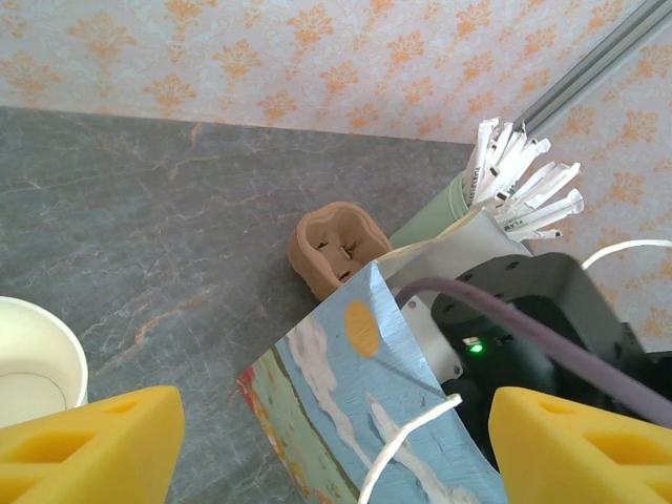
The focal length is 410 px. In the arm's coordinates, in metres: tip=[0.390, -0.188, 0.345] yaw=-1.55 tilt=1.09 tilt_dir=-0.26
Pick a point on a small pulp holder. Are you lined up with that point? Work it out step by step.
Small pulp holder: at (338, 247)
Spot straight below the gripper: (157, 482)
Offset right in the image ≈ 0.150 m
Offset up in the image ≈ 0.252 m
Image right, in the arm's axes = (cos(yaw), sin(yaw)) = (cos(-1.55), sin(-1.55)) = (0.021, -1.000)
Image up, in the arm's axes = (-sin(yaw), cos(yaw)) = (1.000, 0.021)
Move = offset right × image right + offset up × image up = 0.150 × (0.021, -1.000) + 0.252 × (1.000, 0.021) = (0.255, -0.145) m
Goal = tip + move = (0.390, -0.188) + (0.255, -0.145) = (0.645, -0.333) m
Length of the move = √(0.255² + (-0.145)²) = 0.293 m
Lined up (within 0.02 m)? 0.293 ≥ 0.02, so no
